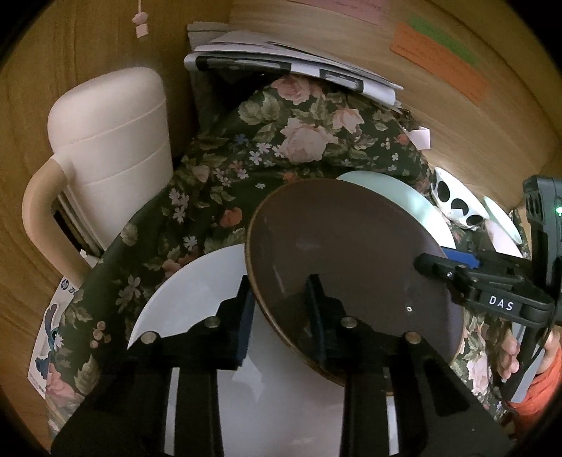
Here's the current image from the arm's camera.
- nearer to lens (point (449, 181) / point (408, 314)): Point (408, 314)
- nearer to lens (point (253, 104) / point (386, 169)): Point (253, 104)
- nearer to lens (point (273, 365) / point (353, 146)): Point (273, 365)
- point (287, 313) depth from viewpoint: 4.5 inches
